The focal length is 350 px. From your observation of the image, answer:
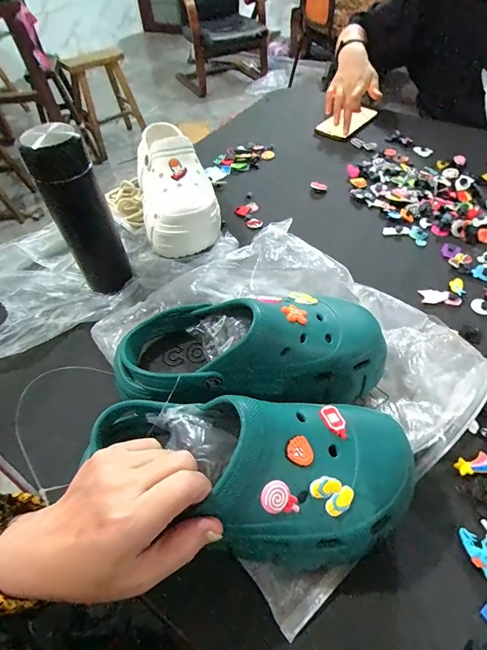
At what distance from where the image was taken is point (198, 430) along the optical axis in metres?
0.265

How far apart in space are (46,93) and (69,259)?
5.472ft

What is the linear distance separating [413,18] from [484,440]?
929 millimetres

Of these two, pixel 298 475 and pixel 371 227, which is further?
pixel 371 227

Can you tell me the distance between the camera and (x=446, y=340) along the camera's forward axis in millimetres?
366

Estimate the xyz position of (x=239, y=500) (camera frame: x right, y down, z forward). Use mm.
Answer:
(-3, 115, 232)

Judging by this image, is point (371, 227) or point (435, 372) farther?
point (371, 227)

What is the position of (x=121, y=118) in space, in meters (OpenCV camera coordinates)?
(-0.744, -1.264, 2.165)

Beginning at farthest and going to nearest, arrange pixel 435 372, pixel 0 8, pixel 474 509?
pixel 0 8
pixel 435 372
pixel 474 509

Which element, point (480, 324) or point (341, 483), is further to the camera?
point (480, 324)

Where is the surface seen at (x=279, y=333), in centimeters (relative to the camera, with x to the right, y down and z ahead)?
(3.0, 0.7, 30.0)

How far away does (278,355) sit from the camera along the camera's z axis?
1.007 ft

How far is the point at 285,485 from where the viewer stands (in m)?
0.241

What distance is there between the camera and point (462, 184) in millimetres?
592

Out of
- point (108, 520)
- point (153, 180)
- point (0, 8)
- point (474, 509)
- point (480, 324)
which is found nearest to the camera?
point (108, 520)

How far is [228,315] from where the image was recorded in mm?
337

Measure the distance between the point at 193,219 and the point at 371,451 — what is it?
371mm

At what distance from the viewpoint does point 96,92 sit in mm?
1946

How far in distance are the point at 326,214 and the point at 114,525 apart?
0.525m

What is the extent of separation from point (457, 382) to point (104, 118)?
7.762ft

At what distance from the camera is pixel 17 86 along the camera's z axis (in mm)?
1579

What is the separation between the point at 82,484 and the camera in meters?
0.227

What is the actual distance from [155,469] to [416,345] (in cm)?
28.6
